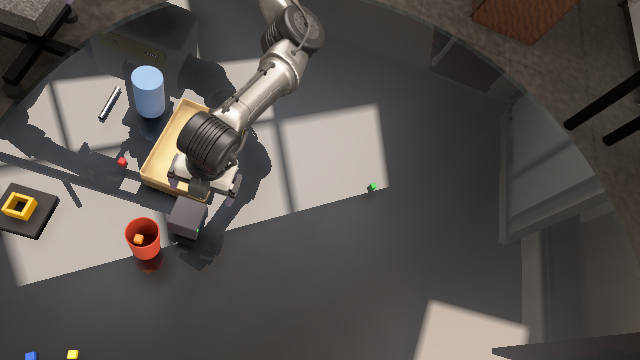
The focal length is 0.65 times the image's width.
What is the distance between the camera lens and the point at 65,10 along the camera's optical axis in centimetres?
180.5

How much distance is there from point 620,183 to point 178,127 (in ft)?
8.394

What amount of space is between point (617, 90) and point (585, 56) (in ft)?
2.675

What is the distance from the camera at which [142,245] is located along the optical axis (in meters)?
0.862

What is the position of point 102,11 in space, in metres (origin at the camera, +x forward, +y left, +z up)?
(1.961, 1.004, 0.778)

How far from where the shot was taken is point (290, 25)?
0.792 m

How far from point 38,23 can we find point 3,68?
22.73 inches

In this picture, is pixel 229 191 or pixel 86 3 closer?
pixel 229 191

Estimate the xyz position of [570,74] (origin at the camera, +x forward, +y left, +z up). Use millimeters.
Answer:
(2776, -1637, 689)

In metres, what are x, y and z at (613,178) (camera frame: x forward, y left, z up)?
(2.477, -1.711, 0.009)

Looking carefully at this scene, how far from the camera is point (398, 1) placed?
2.589 m

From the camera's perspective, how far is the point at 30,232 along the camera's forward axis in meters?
0.812

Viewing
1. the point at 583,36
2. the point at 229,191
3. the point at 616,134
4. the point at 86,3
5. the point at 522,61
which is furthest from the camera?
the point at 583,36

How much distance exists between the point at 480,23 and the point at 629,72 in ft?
3.942

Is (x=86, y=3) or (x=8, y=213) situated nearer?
(x=8, y=213)

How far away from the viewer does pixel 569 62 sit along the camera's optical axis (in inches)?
111.32

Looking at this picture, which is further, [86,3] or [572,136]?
[572,136]

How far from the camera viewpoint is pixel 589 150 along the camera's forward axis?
2519 millimetres

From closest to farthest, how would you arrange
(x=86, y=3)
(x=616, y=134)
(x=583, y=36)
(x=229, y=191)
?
(x=229, y=191) < (x=86, y=3) < (x=616, y=134) < (x=583, y=36)

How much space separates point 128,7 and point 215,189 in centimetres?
169.0

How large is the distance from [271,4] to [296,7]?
5.2 cm

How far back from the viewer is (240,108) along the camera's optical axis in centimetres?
66.8

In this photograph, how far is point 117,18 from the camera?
1968 millimetres
